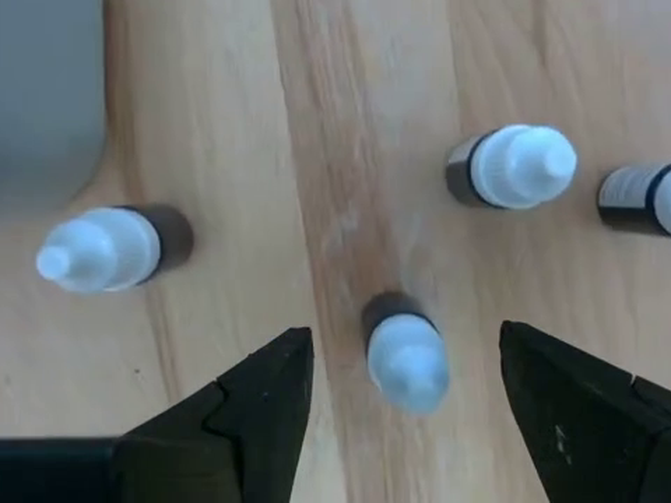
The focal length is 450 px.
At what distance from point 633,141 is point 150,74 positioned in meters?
0.134

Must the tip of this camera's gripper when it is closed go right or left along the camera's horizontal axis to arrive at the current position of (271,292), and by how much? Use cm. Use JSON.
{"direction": "left", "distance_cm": 3.4}

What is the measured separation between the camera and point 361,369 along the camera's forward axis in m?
0.132

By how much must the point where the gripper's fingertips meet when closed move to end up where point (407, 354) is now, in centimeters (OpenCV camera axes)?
(-0.2, 0.1, -1.7)

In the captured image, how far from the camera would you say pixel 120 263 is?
0.090 m

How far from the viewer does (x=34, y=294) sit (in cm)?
13.0

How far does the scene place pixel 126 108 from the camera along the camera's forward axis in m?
0.123

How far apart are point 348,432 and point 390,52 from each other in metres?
0.109

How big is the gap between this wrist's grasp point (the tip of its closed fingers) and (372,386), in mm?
31

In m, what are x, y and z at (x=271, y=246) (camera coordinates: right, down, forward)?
(-0.017, -0.001, 0.128)

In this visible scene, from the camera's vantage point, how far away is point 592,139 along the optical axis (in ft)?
0.404

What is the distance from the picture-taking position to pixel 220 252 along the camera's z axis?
128 millimetres

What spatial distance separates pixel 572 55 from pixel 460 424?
0.362ft

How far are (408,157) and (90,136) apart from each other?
0.271 ft

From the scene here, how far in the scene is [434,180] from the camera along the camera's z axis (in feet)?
0.410

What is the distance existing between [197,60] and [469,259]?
0.091 metres

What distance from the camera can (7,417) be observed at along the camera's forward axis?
0.134m

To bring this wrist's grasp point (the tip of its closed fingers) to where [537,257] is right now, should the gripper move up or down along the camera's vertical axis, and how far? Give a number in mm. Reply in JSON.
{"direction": "up", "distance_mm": 18}

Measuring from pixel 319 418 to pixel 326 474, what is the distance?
0.018m

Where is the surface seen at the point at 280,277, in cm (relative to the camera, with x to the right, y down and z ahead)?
(-1.5, 0.7, 12.9)

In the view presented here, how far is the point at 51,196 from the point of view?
4.57 inches

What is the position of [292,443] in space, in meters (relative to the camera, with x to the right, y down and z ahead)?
(-0.008, 0.037, 0.087)
